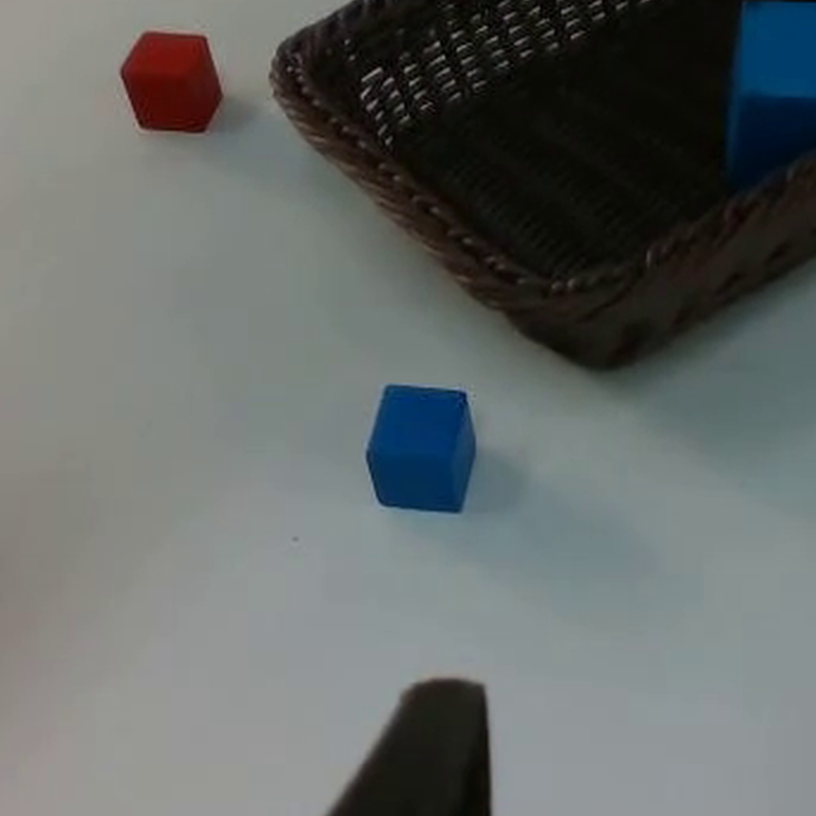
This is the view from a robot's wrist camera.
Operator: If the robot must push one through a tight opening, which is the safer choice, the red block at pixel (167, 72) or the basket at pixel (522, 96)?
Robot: the red block
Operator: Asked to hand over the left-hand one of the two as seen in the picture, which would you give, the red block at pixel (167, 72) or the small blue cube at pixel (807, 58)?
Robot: the red block
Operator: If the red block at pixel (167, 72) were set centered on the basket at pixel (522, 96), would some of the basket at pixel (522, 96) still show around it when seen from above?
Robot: yes
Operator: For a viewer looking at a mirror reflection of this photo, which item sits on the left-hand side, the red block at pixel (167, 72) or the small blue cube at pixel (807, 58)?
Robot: the small blue cube
